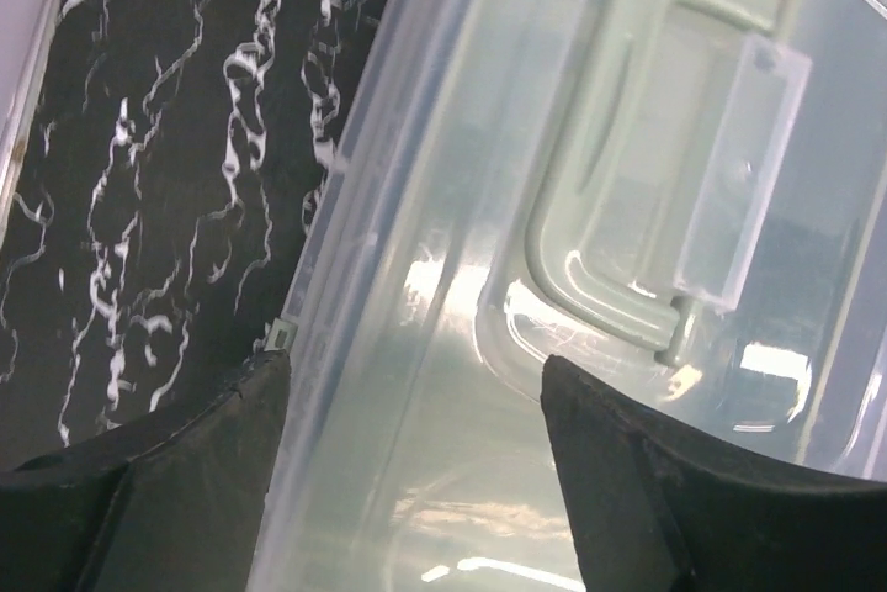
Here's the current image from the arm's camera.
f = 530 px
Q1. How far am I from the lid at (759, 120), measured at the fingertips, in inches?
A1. 9.0

